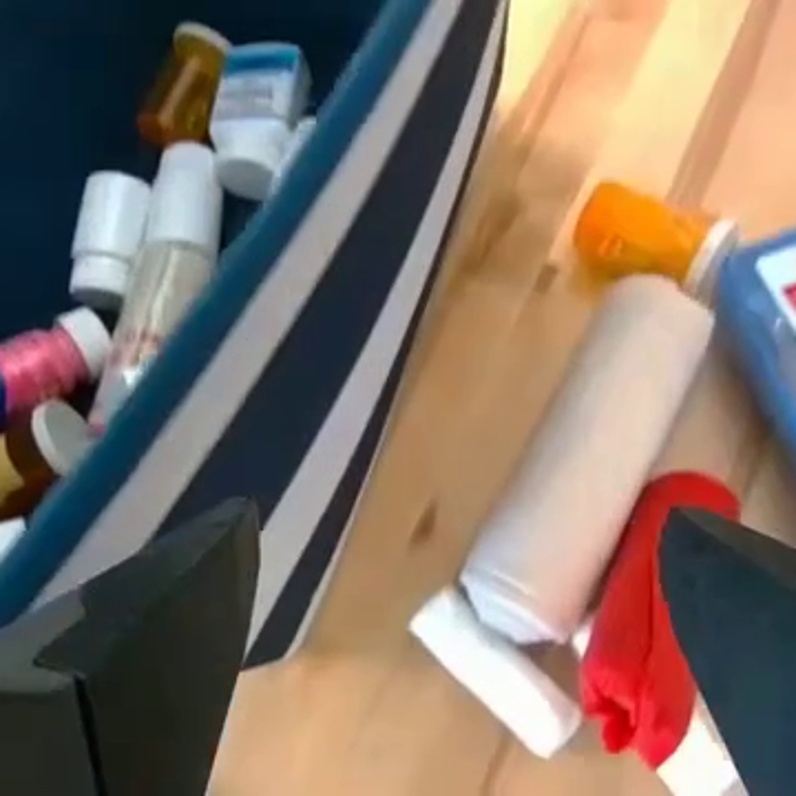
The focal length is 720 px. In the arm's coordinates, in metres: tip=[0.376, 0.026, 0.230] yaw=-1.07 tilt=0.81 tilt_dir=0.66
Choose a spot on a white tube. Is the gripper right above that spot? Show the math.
White tube: pixel (587, 452)
Spot straight below the gripper: (502, 662)
Offset right in the image ≈ 0.042 m
Offset up in the image ≈ 0.082 m
Image right, in the arm's axes = (cos(yaw), sin(yaw)) = (cos(-1.07), sin(-1.07)) = (0.480, -0.877)
Image up, in the arm's axes = (-sin(yaw), cos(yaw)) = (0.877, 0.480)
Move = offset right × image right + offset up × image up = 0.042 × (0.480, -0.877) + 0.082 × (0.877, 0.480) = (0.092, 0.003) m
New position = tip + move = (0.376, 0.026) + (0.092, 0.003) = (0.468, 0.029) m
Length of the move = √(0.092² + 0.003²) = 0.092 m
Lined up (within 0.02 m)? 0.092 ≥ 0.02, so no
